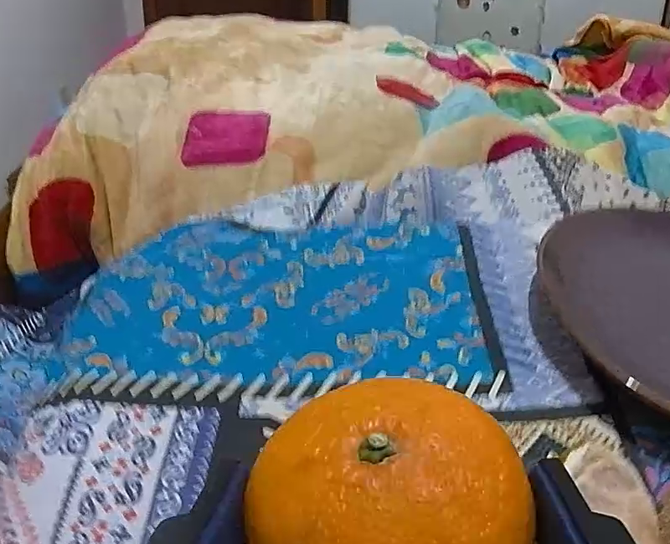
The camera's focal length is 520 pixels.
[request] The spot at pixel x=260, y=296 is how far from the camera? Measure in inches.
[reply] 10.0 inches
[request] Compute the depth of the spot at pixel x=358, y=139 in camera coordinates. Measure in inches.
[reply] 20.0 inches
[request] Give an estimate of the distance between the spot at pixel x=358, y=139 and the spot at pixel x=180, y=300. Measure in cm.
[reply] 30.9 centimetres
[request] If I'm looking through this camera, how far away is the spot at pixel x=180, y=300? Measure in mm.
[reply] 257 millimetres
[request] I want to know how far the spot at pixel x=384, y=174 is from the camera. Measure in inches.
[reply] 19.0 inches
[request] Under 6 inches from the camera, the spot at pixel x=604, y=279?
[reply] no
